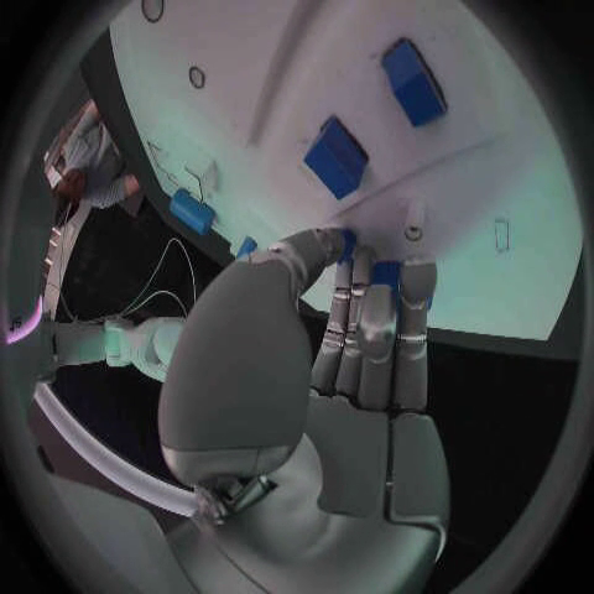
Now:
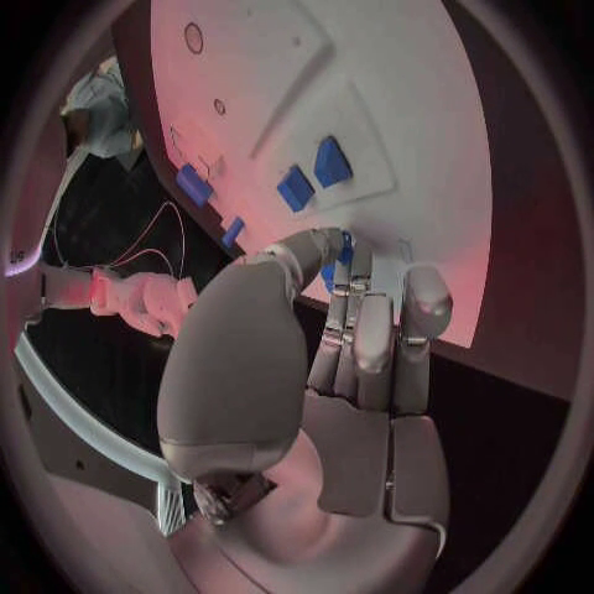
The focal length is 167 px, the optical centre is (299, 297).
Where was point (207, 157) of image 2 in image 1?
[195, 167]
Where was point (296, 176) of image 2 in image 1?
[336, 134]
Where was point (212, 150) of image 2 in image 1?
[200, 155]
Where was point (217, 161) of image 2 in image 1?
[209, 170]
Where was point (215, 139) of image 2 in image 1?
[202, 136]
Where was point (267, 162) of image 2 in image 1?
[279, 138]
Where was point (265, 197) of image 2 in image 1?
[280, 198]
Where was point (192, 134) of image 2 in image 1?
[173, 142]
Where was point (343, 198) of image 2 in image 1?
[421, 161]
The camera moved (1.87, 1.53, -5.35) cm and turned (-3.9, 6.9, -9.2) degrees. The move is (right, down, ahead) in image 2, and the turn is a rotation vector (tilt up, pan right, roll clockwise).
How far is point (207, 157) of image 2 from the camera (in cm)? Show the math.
Match in image 1: (195, 167)
Lens distortion: too large to triangulate
Depth by eye ≈ 14.6 cm
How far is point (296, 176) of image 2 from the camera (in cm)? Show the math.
Match in image 1: (336, 134)
Lens distortion: too large to triangulate
Depth by eye ≈ 10.5 cm
